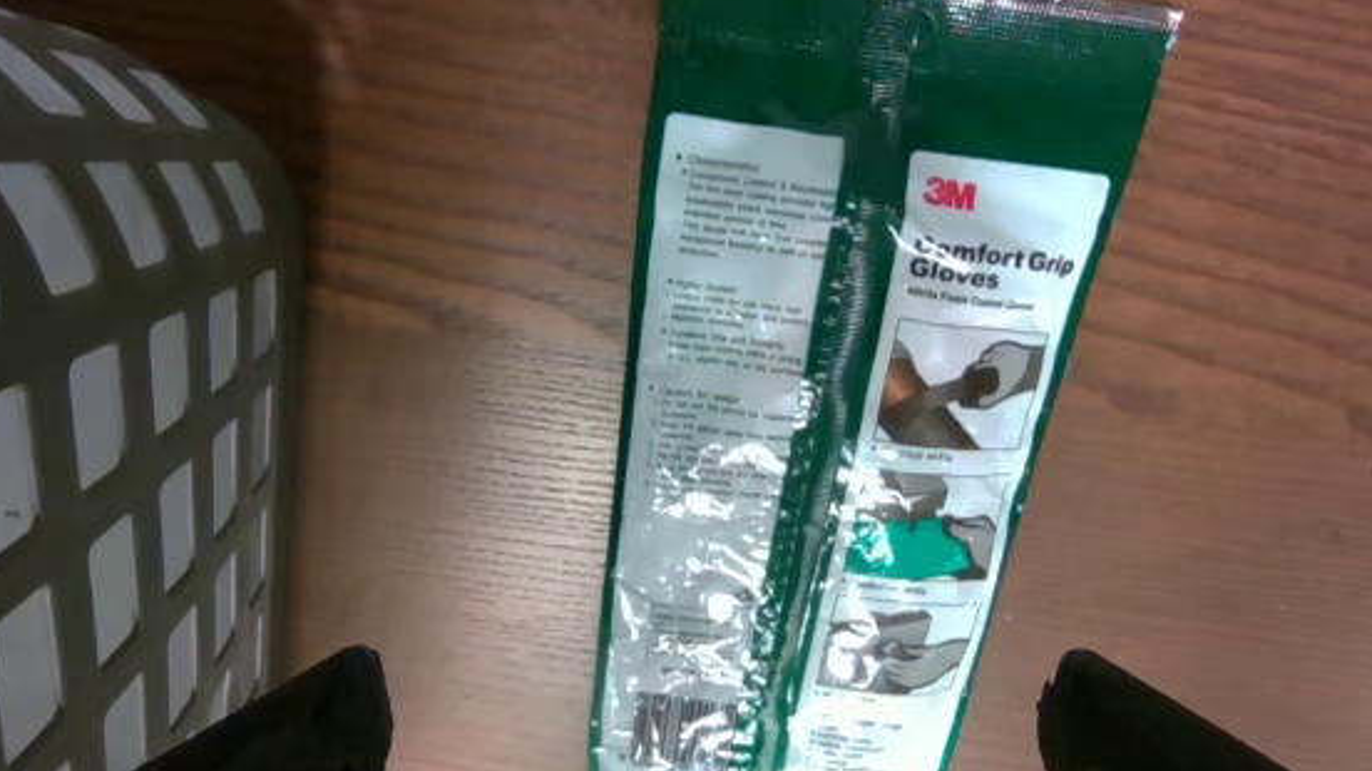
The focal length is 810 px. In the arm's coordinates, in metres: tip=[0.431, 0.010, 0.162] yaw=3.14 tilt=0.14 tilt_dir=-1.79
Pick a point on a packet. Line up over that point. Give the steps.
Packet: at (898, 113)
Going straight down, the gripper lands at: (687, 354)
Offset right in the picture: about 0.059 m
Offset up in the picture: about 0.070 m
Picture right, in the arm's axes = (cos(yaw), sin(yaw)) = (cos(3.14), sin(3.14)) = (-1.000, 0.002)
Picture up, in the arm's axes = (-sin(yaw), cos(yaw)) = (-0.002, -1.000)
Move = offset right * picture right + offset up * picture up = 0.059 * (-1.000, 0.002) + 0.070 * (-0.002, -1.000) = (-0.059, -0.070) m
New position = tip + move = (0.431, 0.010) + (-0.059, -0.070) = (0.372, -0.060) m
Length of the move = sqrt((-0.059)^2 + (-0.070)^2) = 0.092 m
Lined up before the move (within 0.02 m)? 0.092 >= 0.02, so no
